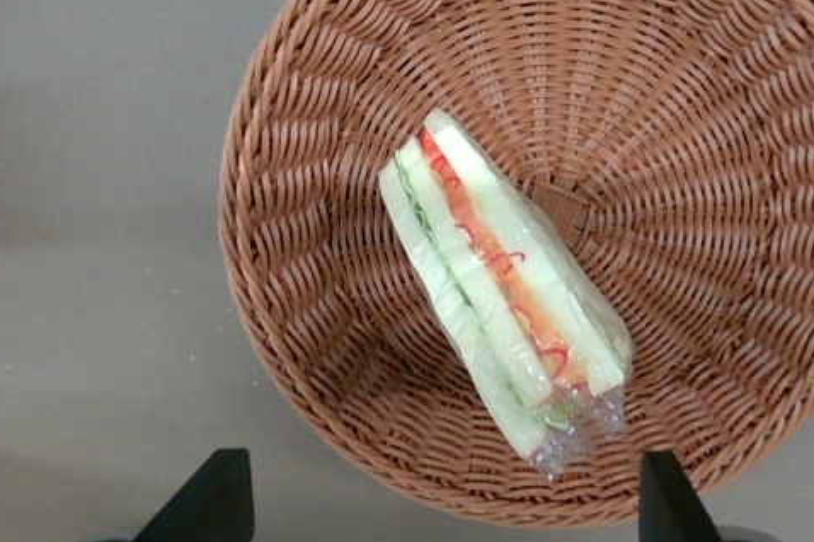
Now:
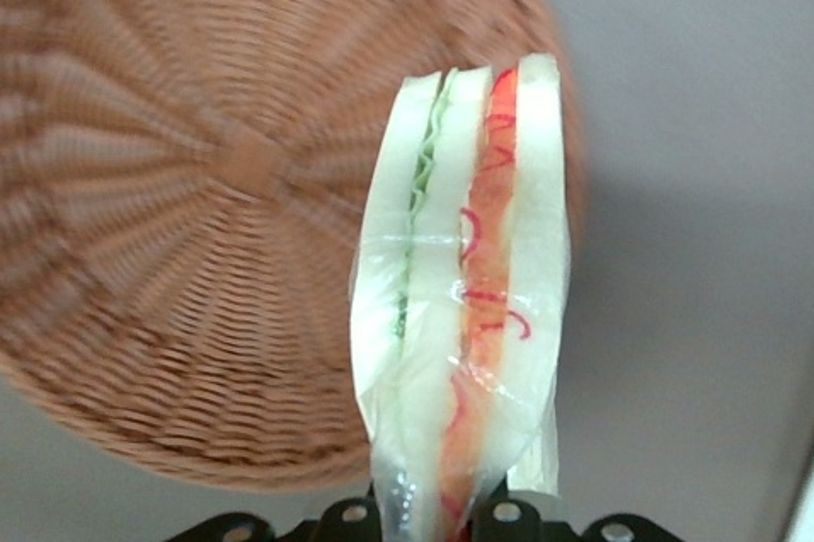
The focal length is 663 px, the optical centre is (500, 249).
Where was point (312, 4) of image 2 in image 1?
[596, 60]
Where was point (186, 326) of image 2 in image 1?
hidden
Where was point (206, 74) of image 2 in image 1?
[499, 142]
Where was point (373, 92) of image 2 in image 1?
[661, 131]
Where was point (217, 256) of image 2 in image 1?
hidden
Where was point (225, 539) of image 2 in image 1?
on the gripper
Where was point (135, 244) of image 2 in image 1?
hidden
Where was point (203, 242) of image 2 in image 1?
hidden
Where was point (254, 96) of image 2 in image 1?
[547, 154]
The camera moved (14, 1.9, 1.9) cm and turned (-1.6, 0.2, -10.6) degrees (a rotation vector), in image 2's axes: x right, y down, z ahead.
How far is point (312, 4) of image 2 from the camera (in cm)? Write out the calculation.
In image 1: (596, 60)
Lens distortion: small
Without the rotation = (596, 60) rotated by (1.6, -0.2, 10.6) degrees = (629, 61)
Parallax in x = 629 - 312 = 317 px
Pixels from centre = 629 - 500 = 129 px
Depth = (focal length * move right - pixels from centre * move ahead) / parallax = (663 * 14 - 129 * 1.9) / 317 = (9282 - 245.1) / 317 = 9036.9 / 317 = 28.5 cm
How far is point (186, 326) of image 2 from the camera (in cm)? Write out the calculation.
In image 1: hidden, so can't triangulate
Depth by eye ≈ 32.9 cm
